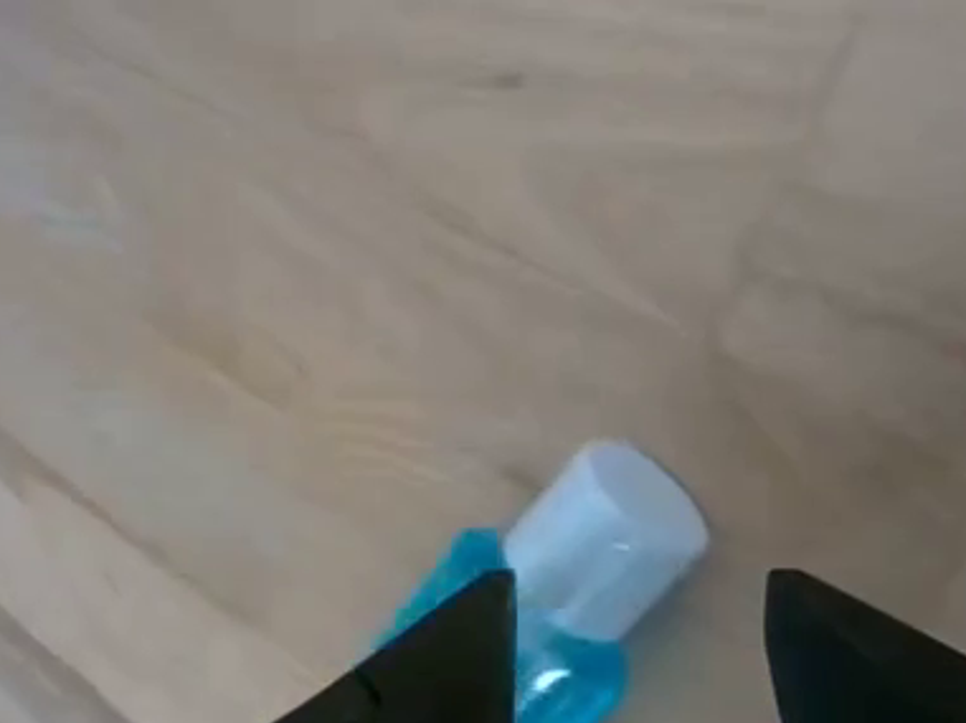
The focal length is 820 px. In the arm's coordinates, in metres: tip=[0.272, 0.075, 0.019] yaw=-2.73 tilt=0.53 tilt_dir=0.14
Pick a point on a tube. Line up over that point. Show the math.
Tube: at (556, 622)
Going straight down, the gripper lands at: (669, 575)
Error right in the picture ≈ -0.014 m
Error up in the picture ≈ -0.008 m
Picture right, in the arm's axes = (cos(yaw), sin(yaw)) = (cos(-2.73), sin(-2.73)) = (-0.916, -0.400)
Picture up, in the arm's axes = (-sin(yaw), cos(yaw)) = (0.400, -0.916)
Move = error right · picture right + error up · picture up = -0.014 · (-0.916, -0.400) + (-0.008) · (0.400, -0.916) = (0.010, 0.013) m
Goal = tip + move = (0.272, 0.075) + (0.010, 0.013) = (0.282, 0.088) m
Distance to move = √(0.010² + 0.013²) = 0.016 m
Lined up before moving (within 0.02 m)? 0.016 < 0.02, so yes
